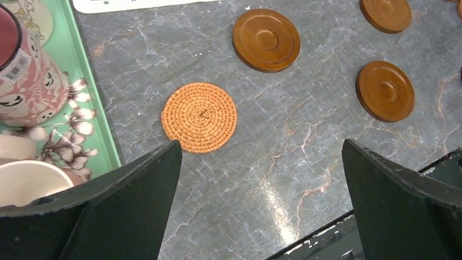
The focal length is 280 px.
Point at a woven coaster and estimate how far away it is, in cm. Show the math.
Pixel: (199, 117)
Opposite edges: (171, 95), (229, 139)
Size in the image = √((229 − 171)² + (139 − 95)²) = 73 px
Physical size ≈ 9.8 cm
Depth = focal length × physical size ÷ size in the image = 280 × 9.8 ÷ 73 = 37.6 cm
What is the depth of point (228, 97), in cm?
39.5
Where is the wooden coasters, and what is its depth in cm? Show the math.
Pixel: (266, 40)
Opposite edges: (238, 18), (293, 62)
Size in the image = √((293 − 238)² + (62 − 18)²) = 70 px
Physical size ≈ 11.0 cm
Depth = focal length × physical size ÷ size in the image = 280 × 11.0 ÷ 70 = 44.0 cm
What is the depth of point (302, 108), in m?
0.426
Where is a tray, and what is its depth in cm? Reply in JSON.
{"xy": [74, 46], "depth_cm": 36.0}
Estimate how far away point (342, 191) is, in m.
0.401
